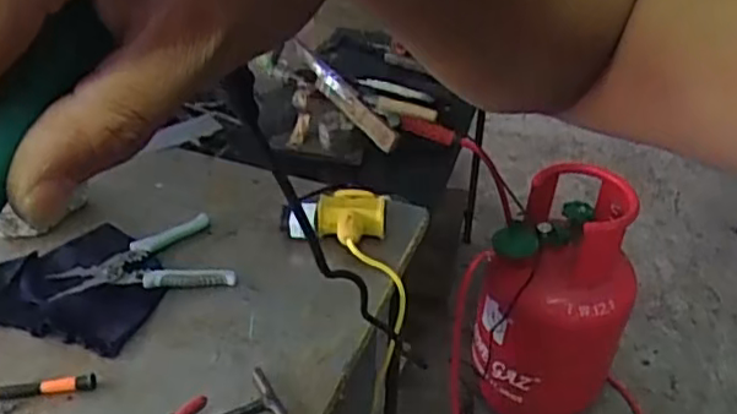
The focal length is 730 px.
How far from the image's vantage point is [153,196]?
3.147ft

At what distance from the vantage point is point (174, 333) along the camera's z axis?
30.90 inches

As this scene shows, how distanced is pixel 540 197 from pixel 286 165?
1.743 ft

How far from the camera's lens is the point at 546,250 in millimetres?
1391

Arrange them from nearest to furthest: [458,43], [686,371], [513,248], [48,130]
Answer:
[48,130], [458,43], [513,248], [686,371]

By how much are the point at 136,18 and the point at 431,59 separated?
15.4 cm

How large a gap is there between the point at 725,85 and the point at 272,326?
57.3 centimetres

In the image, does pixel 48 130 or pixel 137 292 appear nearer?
pixel 48 130

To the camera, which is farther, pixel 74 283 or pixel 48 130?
pixel 74 283

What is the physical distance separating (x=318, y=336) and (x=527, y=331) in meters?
0.705

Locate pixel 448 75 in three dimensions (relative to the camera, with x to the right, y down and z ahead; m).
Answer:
(0.038, -0.062, 0.344)

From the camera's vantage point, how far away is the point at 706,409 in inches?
66.43

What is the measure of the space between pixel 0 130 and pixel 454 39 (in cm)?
17.2

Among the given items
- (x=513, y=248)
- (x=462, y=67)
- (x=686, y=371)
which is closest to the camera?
(x=462, y=67)

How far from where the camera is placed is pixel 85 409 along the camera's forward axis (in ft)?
2.320

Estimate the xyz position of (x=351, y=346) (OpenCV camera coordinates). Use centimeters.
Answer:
(-1.8, 14.7, 77.1)

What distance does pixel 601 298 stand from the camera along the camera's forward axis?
4.486ft

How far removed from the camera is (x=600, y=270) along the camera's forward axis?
1370mm

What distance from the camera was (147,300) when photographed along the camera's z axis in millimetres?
809

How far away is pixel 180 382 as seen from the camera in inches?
29.54

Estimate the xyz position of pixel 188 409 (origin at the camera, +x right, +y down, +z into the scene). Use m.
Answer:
(-0.166, 0.187, 0.681)

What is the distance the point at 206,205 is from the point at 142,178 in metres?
0.095

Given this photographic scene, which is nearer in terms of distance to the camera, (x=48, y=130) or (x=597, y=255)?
(x=48, y=130)
